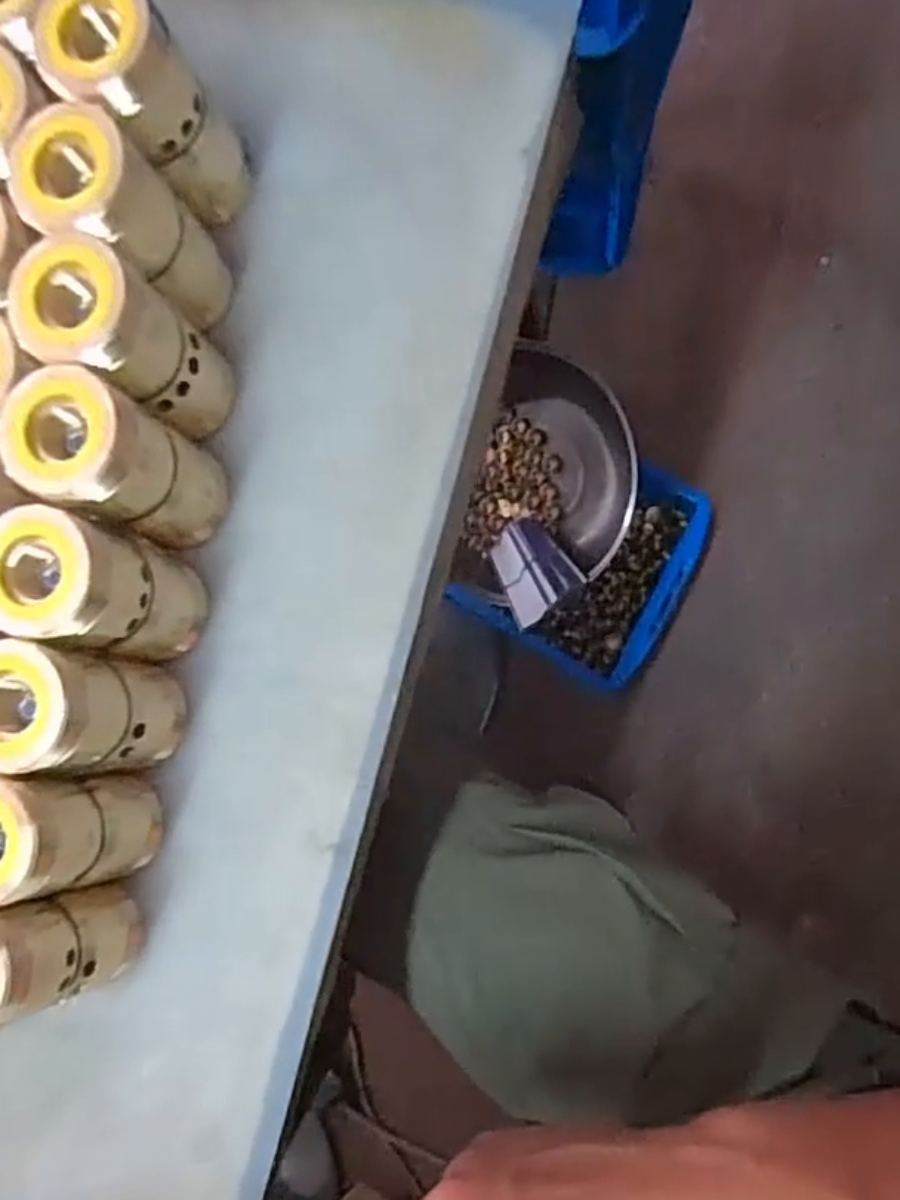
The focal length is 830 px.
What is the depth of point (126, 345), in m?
0.27
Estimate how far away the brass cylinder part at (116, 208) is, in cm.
29.2
